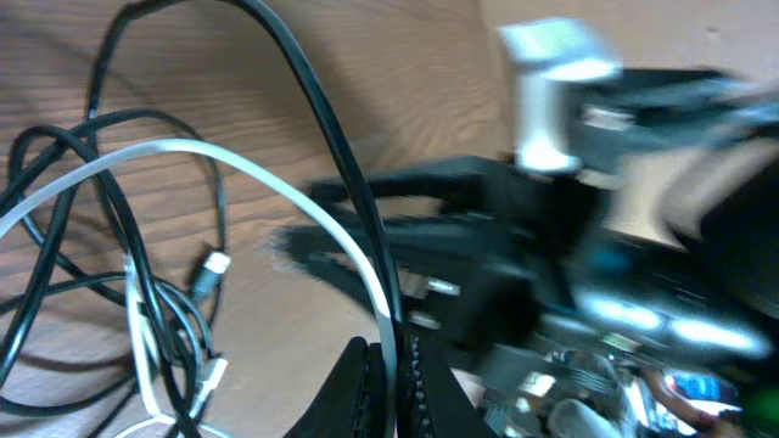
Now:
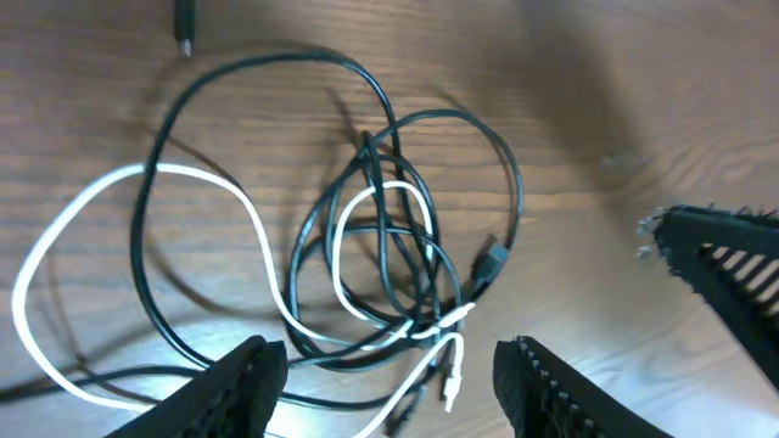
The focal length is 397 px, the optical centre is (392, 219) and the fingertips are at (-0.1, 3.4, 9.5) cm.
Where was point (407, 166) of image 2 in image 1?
[114, 196]
